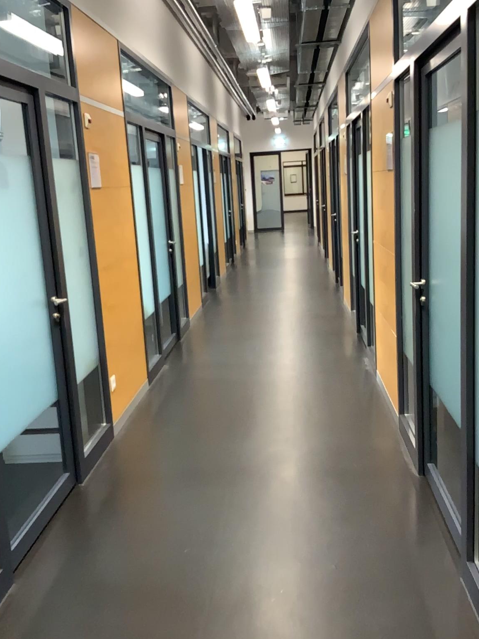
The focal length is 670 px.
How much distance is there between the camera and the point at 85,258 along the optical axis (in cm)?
406

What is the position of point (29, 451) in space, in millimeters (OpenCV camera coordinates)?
(-1204, 755, 3850)

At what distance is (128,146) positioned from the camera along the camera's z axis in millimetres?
4915

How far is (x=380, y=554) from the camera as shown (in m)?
2.78

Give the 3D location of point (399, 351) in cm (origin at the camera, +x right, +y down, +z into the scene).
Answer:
(98, 20, 409)

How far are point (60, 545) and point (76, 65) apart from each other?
2.70m

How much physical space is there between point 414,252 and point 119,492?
2.10 metres

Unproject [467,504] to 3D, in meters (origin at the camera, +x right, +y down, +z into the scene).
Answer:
(1.02, 0.83, 3.00)

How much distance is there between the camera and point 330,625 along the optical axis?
7.79 feet

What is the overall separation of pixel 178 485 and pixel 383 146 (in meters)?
2.24

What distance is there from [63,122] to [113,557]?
235 centimetres

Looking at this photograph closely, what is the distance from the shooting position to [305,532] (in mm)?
2975

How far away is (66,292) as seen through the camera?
364 cm

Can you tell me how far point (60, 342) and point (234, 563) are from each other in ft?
4.89

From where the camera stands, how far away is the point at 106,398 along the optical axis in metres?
4.30

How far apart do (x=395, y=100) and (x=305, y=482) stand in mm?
2148

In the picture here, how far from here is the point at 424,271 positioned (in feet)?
12.6

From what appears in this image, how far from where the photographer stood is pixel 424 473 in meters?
3.50
